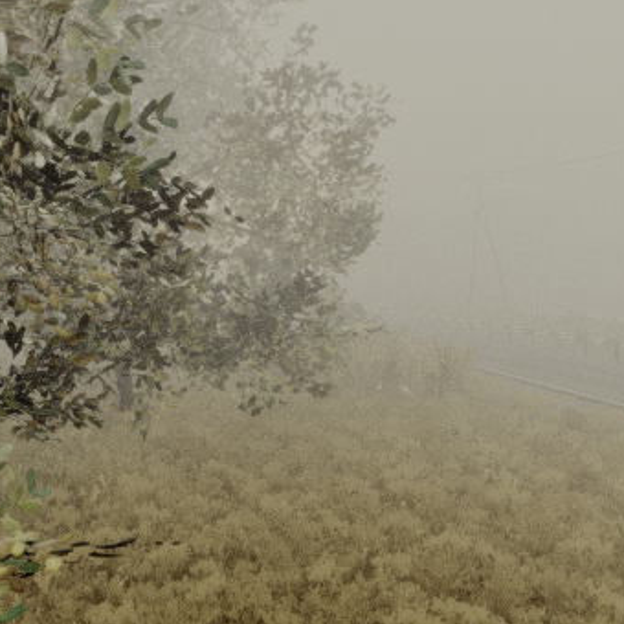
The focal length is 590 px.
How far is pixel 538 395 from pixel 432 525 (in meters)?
10.0

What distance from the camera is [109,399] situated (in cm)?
1733

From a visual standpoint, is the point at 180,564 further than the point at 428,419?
No

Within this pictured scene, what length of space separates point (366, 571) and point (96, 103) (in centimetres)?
700

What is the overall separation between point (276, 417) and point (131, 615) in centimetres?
898

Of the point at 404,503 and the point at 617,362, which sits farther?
the point at 617,362

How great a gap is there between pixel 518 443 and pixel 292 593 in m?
8.17

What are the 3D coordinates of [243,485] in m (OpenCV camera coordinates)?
(-1.29, 3.22, 10.44)

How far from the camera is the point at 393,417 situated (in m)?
15.6

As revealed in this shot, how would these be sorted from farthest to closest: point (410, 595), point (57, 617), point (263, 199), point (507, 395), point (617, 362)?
point (617, 362), point (507, 395), point (263, 199), point (410, 595), point (57, 617)

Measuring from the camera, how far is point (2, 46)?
3.05m

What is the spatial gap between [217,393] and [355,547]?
37.0 feet

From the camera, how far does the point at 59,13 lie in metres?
3.70

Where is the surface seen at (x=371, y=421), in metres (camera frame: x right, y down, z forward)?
(1.39, 2.75, 14.52)

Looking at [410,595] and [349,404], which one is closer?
[410,595]

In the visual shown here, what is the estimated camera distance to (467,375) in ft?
70.5

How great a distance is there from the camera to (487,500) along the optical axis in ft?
32.9

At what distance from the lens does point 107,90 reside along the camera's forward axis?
378 cm

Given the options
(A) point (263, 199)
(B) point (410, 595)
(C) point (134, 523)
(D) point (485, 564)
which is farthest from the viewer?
(A) point (263, 199)

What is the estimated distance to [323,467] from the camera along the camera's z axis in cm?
1146

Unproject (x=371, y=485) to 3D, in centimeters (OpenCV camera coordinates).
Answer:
(107, 329, 1093)

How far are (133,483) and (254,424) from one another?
18.1ft

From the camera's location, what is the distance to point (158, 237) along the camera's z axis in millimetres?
5205
